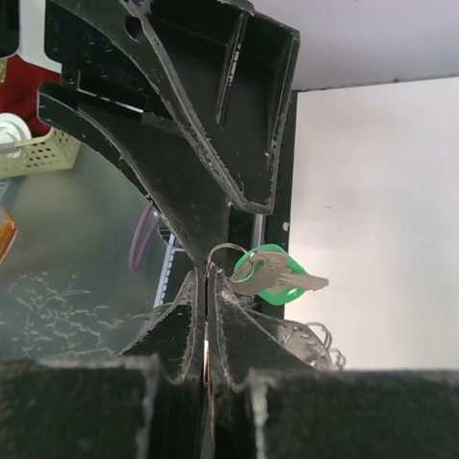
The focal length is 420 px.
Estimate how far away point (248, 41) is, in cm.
16.6
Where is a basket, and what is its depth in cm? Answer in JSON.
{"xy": [46, 152], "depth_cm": 68.0}
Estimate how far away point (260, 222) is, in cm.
55.9
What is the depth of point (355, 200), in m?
0.549
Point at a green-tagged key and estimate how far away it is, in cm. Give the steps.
Pixel: (272, 277)
Endpoints: (264, 299), (292, 258)
Apparent size = sqrt((292 - 264)^2 + (299 - 258)^2) = 50 px
Real size: about 2.1 cm
Depth = focal length * real size / apparent size = 420 * 2.1 / 50 = 17.6 cm
